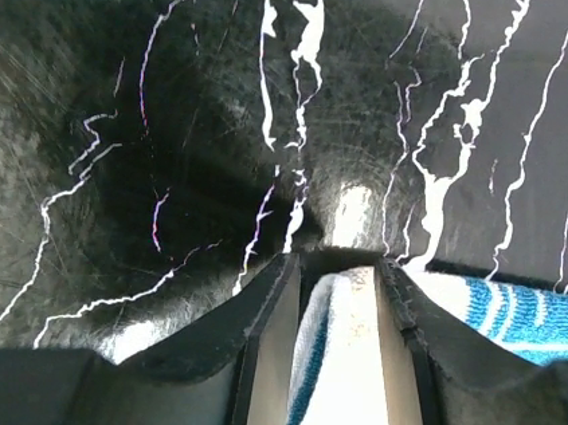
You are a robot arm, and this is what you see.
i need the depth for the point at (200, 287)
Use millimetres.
153 mm.

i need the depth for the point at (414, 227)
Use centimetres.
17.5 cm.

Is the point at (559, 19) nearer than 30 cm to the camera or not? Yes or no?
Yes.

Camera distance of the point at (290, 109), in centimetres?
14.7 cm.

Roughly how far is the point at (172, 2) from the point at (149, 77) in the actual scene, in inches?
0.7 in.

